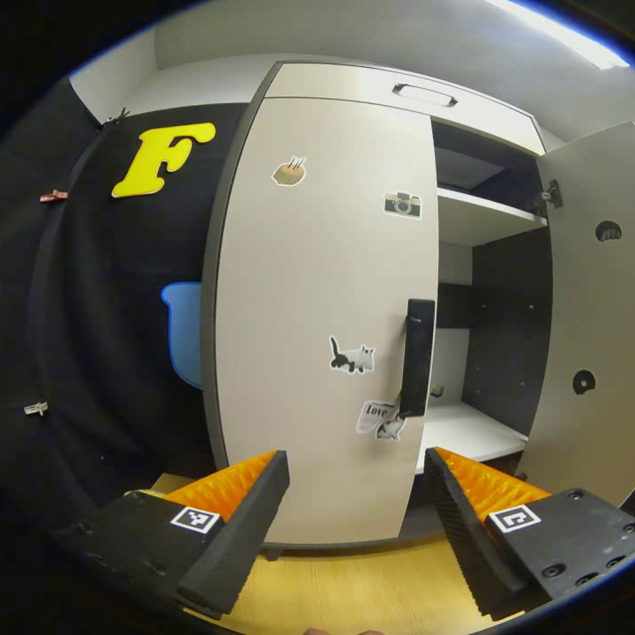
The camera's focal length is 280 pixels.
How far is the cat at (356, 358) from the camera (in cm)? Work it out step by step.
Real span: about 5.0 cm
Edge pixels: (332, 352), (374, 363)
Span in pixels = sqrt((374 - 332)^2 + (363 - 352)^2) = 43 px
Distance = focal length * real span / span in pixels = 280 * 5.0 / 43 = 32.6 cm
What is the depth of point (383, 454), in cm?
32.8
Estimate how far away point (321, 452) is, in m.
0.314
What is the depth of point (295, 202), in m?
0.286
